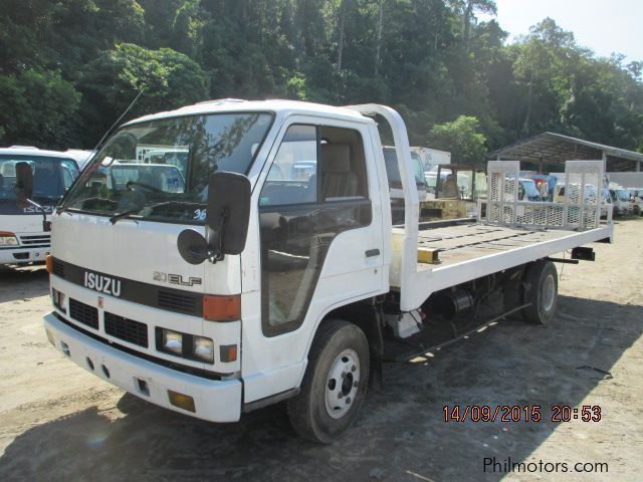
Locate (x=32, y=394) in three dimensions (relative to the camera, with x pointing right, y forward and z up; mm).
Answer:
(-2325, 4180, -1233)

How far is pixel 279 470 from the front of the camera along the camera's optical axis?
125 inches

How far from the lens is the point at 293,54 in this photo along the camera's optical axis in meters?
49.7

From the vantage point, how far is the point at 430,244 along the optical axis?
19.9 ft

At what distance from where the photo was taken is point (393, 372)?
4.88 m

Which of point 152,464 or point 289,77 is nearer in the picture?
point 152,464

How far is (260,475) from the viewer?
3.12 m

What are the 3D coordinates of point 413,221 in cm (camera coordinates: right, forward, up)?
(67, 378, 14)

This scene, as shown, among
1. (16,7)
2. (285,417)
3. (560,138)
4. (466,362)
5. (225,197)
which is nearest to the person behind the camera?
(225,197)

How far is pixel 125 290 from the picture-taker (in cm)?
302

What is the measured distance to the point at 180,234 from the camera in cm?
253

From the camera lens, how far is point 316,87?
4694cm

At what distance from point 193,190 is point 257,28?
1898 inches

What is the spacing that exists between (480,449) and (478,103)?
62153 millimetres

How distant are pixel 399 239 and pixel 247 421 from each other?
1.74 meters

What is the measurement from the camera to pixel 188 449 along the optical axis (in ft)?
11.1

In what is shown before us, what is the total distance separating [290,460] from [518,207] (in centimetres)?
642

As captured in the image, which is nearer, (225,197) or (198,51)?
(225,197)

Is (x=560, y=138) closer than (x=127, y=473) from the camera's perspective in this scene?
No

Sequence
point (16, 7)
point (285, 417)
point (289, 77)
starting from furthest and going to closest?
1. point (289, 77)
2. point (16, 7)
3. point (285, 417)

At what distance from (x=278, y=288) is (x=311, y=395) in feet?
2.55

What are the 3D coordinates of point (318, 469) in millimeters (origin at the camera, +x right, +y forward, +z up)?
(-15, 3203, -1410)

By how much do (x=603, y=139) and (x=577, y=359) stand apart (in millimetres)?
69483
